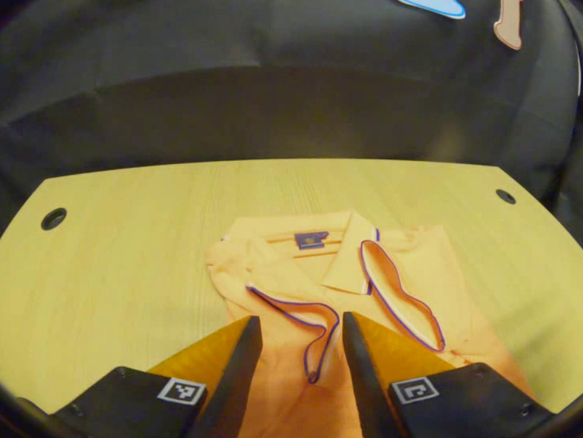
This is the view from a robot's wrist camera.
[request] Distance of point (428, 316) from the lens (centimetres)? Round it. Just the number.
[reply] 20
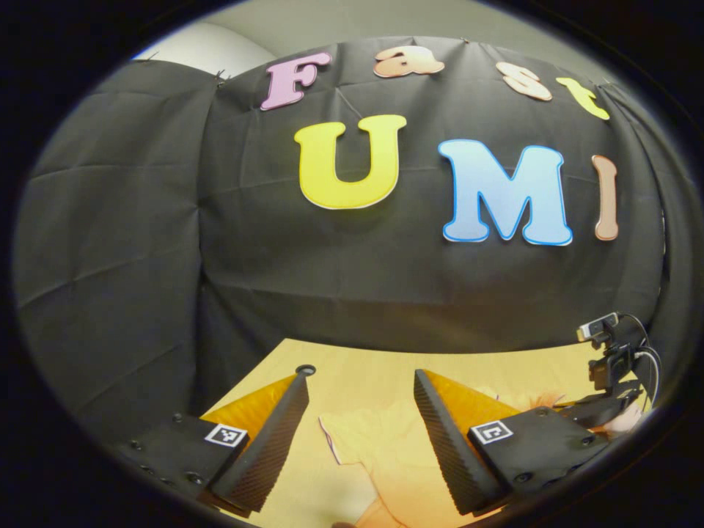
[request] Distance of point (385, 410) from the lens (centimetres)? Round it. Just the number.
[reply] 43
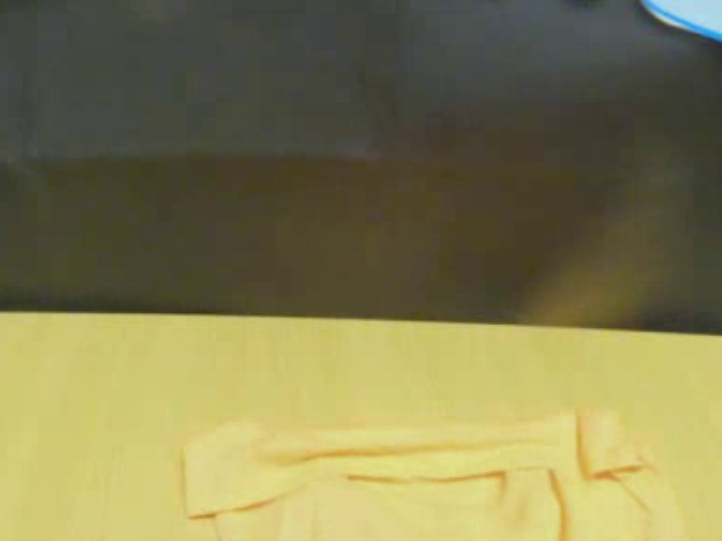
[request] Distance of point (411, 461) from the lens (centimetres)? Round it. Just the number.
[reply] 48
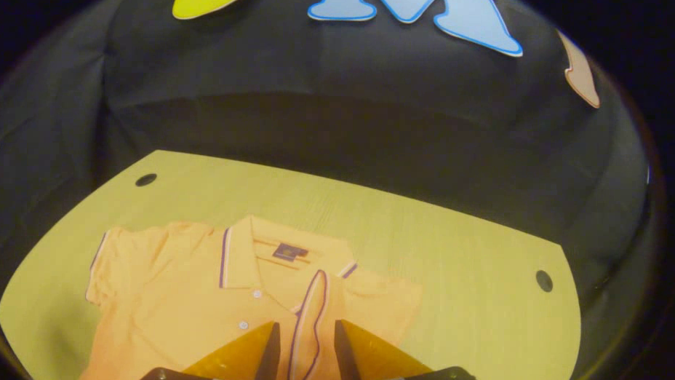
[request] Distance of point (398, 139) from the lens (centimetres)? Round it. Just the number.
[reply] 40
